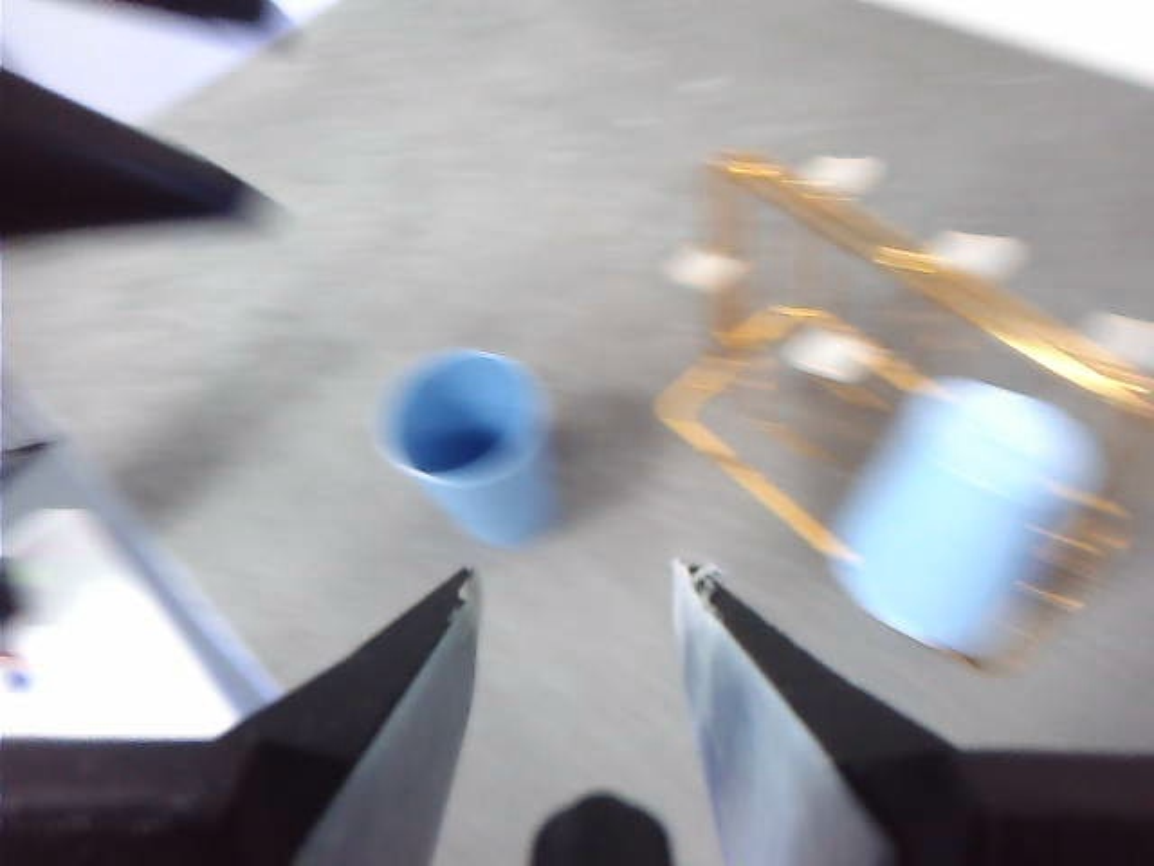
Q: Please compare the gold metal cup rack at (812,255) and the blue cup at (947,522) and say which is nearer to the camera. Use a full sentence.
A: Of the gold metal cup rack at (812,255) and the blue cup at (947,522), the lower depth value goes to the blue cup.
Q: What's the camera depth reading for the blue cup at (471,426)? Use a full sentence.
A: Looking through the camera, the blue cup at (471,426) is about 49.5 centimeters away.
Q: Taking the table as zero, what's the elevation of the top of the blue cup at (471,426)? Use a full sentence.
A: Measured up from the table, the highest point of the blue cup at (471,426) is at 10.6 centimeters.
